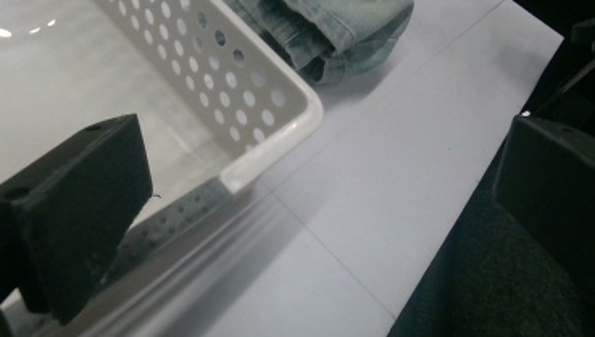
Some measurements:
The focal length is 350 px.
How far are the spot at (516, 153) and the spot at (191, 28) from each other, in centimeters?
~17 cm.
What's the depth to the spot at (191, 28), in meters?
~0.19 m.
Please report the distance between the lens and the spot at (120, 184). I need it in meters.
~0.08 m.
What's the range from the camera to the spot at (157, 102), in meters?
~0.23 m.
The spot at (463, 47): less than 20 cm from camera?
No.
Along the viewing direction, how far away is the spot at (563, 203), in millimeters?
~71 mm.
